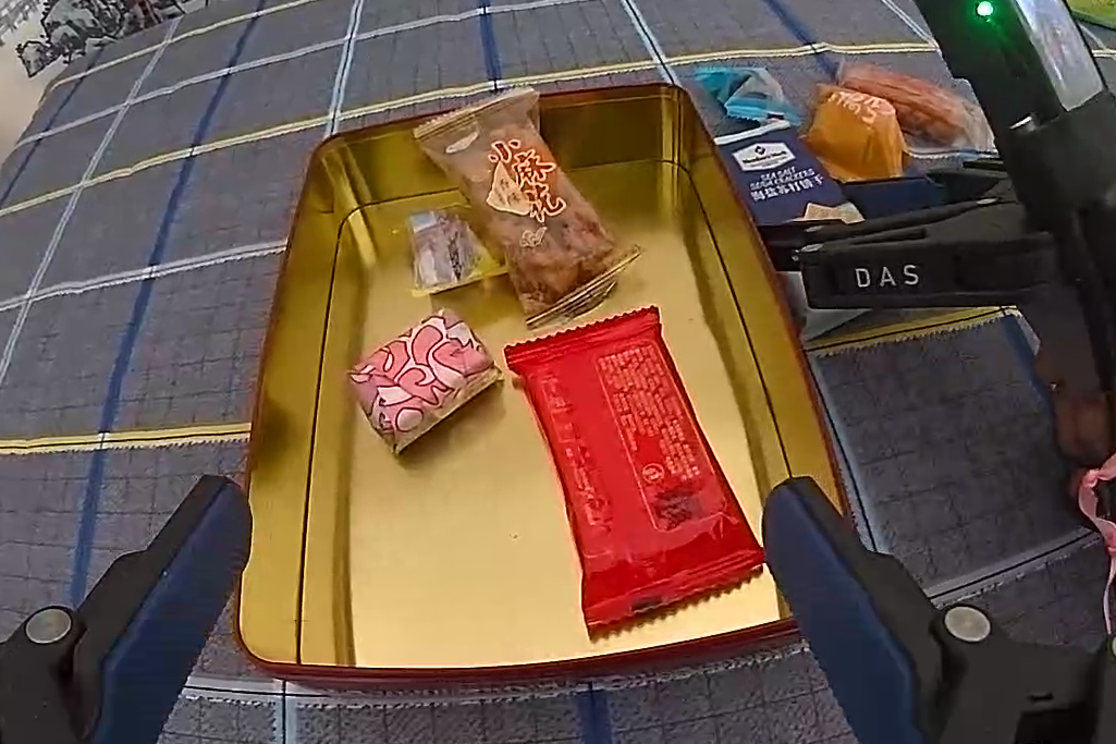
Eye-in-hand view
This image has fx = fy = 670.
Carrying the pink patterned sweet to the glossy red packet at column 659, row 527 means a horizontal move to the right in the frame.
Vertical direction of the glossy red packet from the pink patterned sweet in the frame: down
